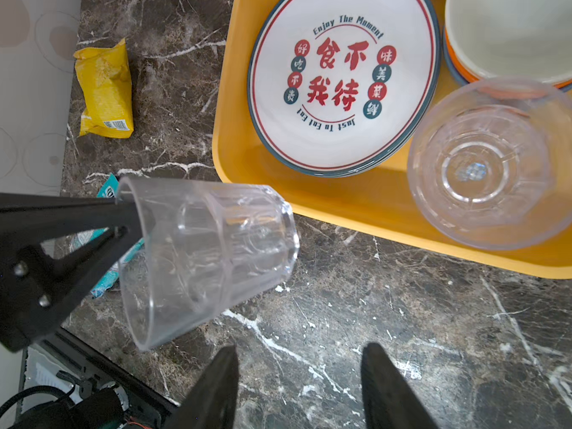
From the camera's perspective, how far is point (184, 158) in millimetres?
429

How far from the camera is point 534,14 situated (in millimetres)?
203

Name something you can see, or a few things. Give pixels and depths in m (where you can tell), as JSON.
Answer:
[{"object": "yellow-orange bin", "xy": [356, 201], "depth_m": 0.305}, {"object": "cup", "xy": [201, 253]}, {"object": "printed plate", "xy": [344, 68], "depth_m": 0.285}, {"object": "counter", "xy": [421, 341], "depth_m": 0.293}]

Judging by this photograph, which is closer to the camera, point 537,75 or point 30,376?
point 537,75

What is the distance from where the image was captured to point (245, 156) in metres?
0.346

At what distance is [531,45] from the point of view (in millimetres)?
204

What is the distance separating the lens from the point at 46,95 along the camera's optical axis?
57.7 cm

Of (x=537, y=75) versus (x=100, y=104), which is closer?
(x=537, y=75)

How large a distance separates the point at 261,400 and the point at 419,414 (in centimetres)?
37.2

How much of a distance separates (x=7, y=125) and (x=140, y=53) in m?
0.297

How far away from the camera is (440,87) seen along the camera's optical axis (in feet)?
0.878

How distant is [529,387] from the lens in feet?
0.831

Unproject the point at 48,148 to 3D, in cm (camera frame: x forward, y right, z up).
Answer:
(60.0, -48.3, 12.8)

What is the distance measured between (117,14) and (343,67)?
441 mm

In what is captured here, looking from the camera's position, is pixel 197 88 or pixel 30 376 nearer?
pixel 197 88

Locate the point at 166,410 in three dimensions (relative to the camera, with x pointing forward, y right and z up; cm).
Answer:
(46.4, -18.2, -27.9)

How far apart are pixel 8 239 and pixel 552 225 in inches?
10.15

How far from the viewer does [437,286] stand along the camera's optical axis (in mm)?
283
